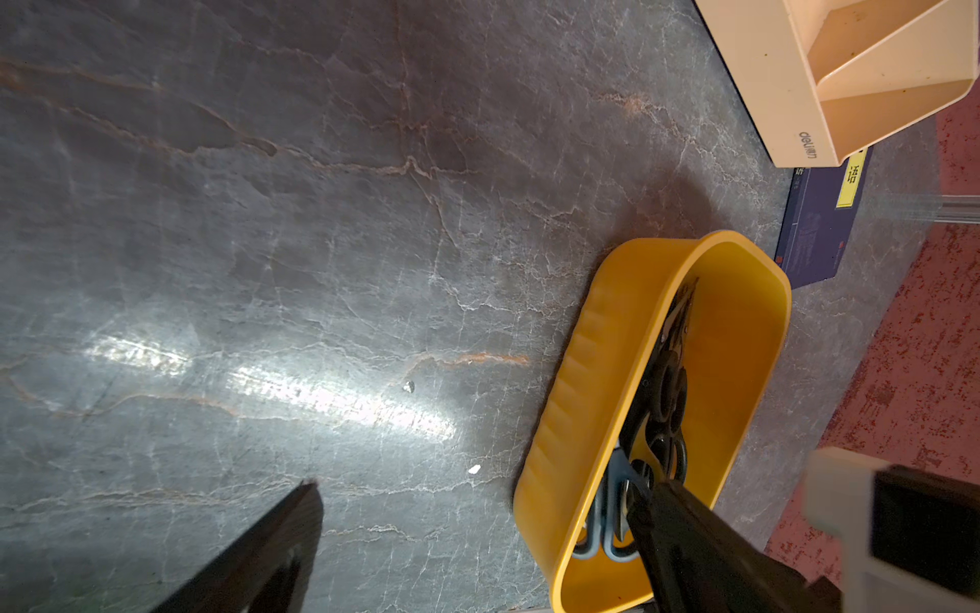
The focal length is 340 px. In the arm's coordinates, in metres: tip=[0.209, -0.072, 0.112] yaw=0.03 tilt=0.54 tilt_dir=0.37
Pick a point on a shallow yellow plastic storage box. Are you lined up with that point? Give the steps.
Shallow yellow plastic storage box: at (740, 311)
Going straight down, the gripper lands at: (391, 353)
Error right in the image ≈ 0.267 m
Error up in the image ≈ -0.011 m (measured parallel to the ground, though from here the point appears above the landing spot)
Image right, in the arm's axes = (cos(yaw), sin(yaw)) = (cos(0.03), sin(0.03)) = (1.000, 0.030)
Image up, in the arm's axes = (-sin(yaw), cos(yaw)) = (-0.030, 1.000)
Move = error right * image right + error up * image up = 0.267 * (1.000, 0.030) + (-0.011) * (-0.030, 1.000) = (0.267, -0.003) m
Goal = tip + move = (0.209, -0.072) + (0.267, -0.003) = (0.476, -0.075) m
Length of the move = sqrt(0.267^2 + (-0.003)^2) = 0.267 m
Lined up (within 0.02 m)? 0.267 >= 0.02, so no
